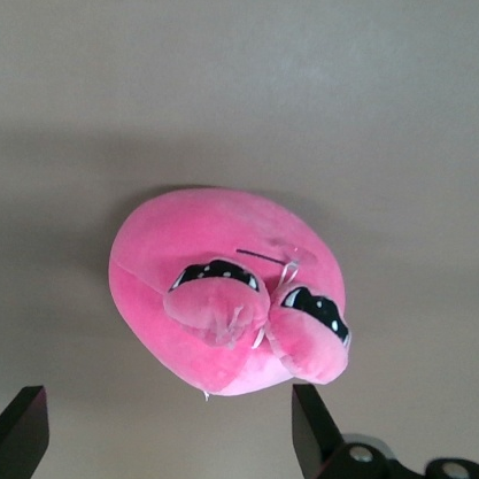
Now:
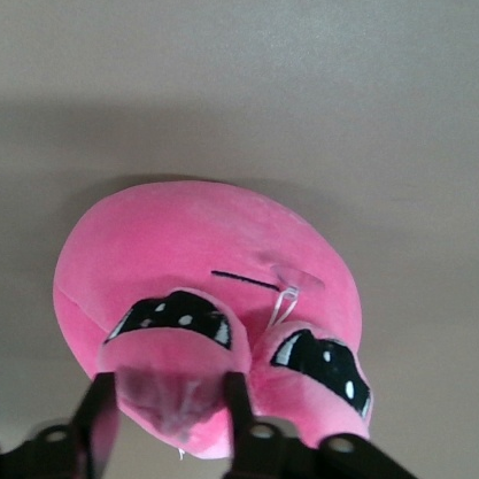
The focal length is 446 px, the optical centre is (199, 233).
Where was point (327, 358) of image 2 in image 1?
[319, 305]
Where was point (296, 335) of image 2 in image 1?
[298, 289]
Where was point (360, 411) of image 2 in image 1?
[342, 340]
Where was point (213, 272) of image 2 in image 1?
[237, 250]
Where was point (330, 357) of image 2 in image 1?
[321, 305]
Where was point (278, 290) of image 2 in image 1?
[284, 264]
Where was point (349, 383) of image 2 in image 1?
[334, 321]
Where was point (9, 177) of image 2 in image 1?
[68, 185]
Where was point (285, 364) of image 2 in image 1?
[291, 306]
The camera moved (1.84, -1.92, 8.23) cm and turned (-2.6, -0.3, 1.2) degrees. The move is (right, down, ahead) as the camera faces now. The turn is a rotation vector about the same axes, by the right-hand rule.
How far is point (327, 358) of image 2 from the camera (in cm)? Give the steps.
Same point in image 1: (319, 305)
Lens distortion: small
With the camera's turn undone = (319, 305) rotated by (2.6, 0.3, -1.2) degrees = (322, 282)
Parallax in y = 282 - 358 = -76 px
Pixels from centre = 282 - 233 = 49 px
Depth = (focal length × move down - pixels from centre × move ahead) / parallax = (446 × (-1.92) - 49 × 8.23) / (-76) = (-856.32 - 403.27) / (-76) = -1259.59 / (-76) = 16.6 cm
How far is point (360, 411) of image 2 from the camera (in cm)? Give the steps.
Same point in image 1: (342, 340)
Lens distortion: small
With the camera's turn undone = (342, 340) rotated by (2.6, 0.3, -1.2) degrees = (345, 316)
Parallax in y = 316 - 411 = -95 px
Pixels from centre = 316 - 233 = 83 px
Depth = (focal length × move down - pixels from centre × move ahead) / parallax = (446 × (-1.92) - 83 × 8.23) / (-95) = (-856.32 - 683.09) / (-95) = -1539.41 / (-95) = 16.2 cm
